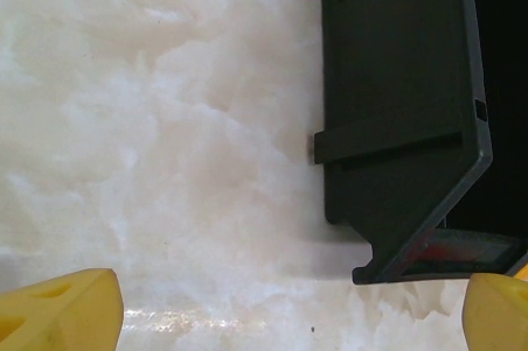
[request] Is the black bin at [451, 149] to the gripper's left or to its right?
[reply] right
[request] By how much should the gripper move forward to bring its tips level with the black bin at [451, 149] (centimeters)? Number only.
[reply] 6.8
